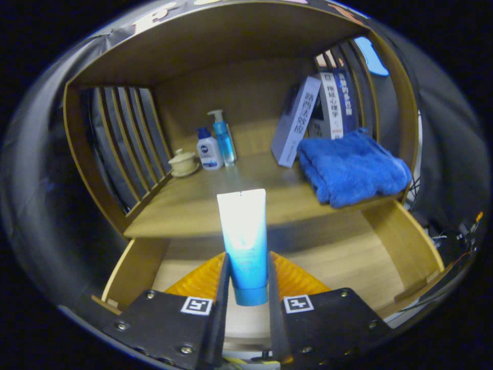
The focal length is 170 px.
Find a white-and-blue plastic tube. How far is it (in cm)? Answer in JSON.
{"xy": [243, 241], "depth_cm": 12.1}
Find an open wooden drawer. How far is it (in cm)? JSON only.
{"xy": [343, 252], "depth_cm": 28.2}
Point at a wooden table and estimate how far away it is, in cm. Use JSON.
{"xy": [204, 205], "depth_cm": 31.2}
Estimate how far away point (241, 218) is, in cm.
12.0
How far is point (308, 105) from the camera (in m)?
0.31
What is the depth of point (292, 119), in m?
0.34
